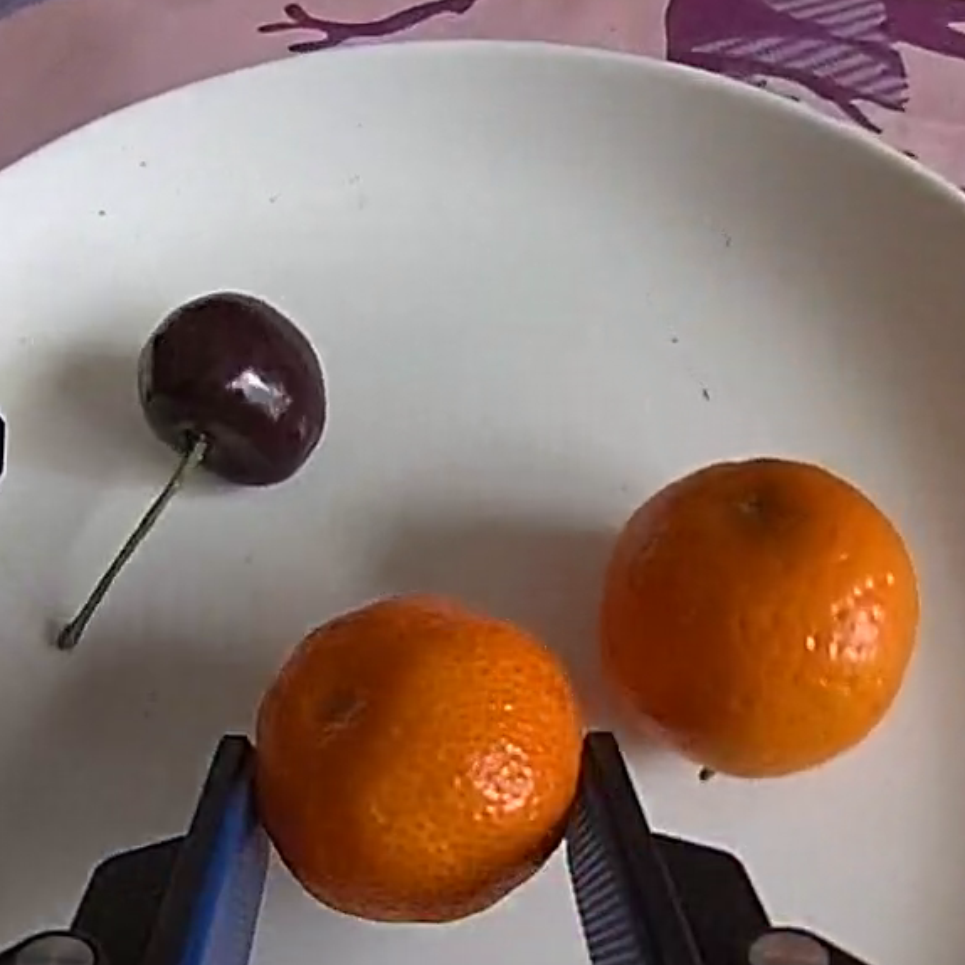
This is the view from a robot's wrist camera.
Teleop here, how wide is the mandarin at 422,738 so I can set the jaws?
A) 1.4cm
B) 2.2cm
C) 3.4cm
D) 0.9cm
C) 3.4cm
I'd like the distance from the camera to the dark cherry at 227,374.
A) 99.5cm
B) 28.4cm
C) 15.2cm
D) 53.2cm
C) 15.2cm
